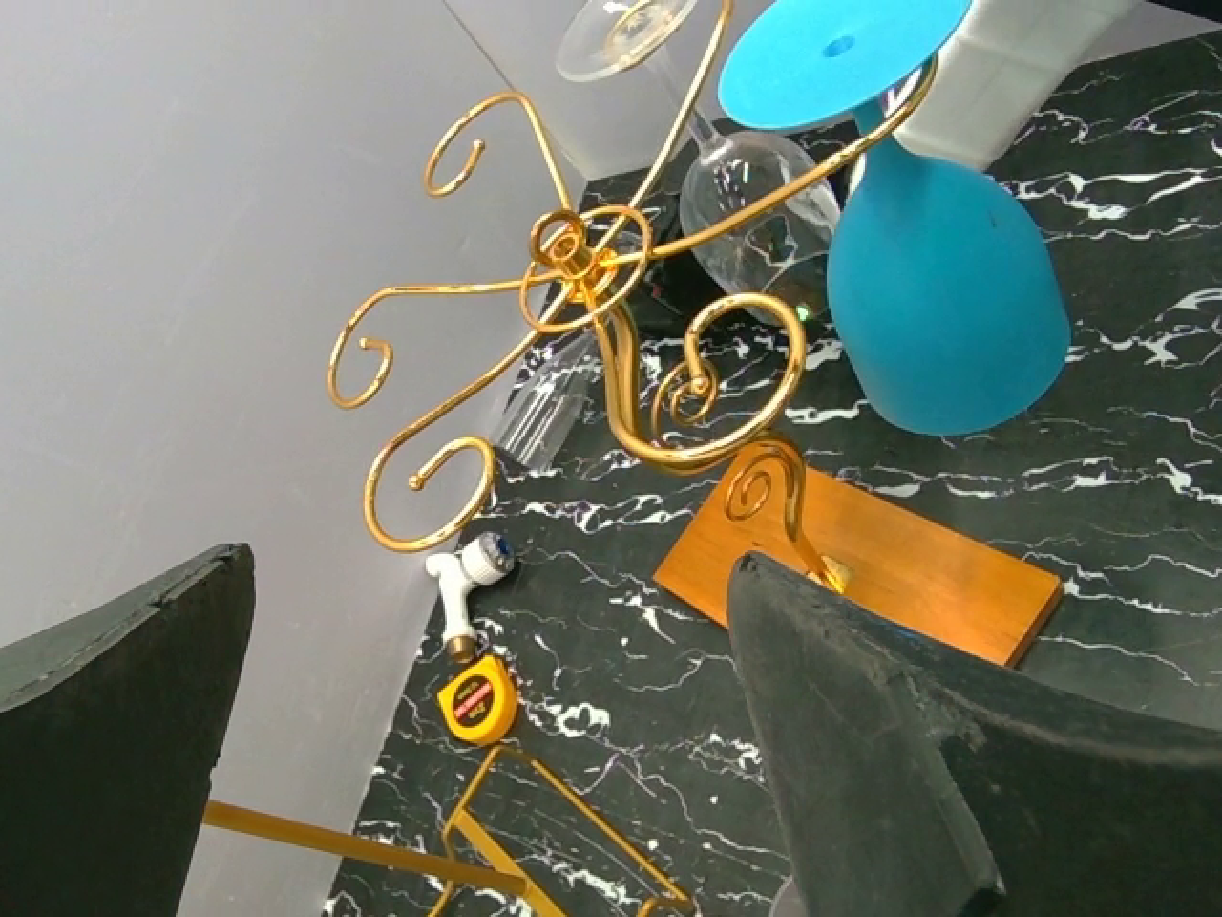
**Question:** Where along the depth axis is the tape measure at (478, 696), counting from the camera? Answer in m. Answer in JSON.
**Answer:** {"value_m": 0.624}

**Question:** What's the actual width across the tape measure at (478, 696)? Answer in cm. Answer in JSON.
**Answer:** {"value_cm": 6.1}

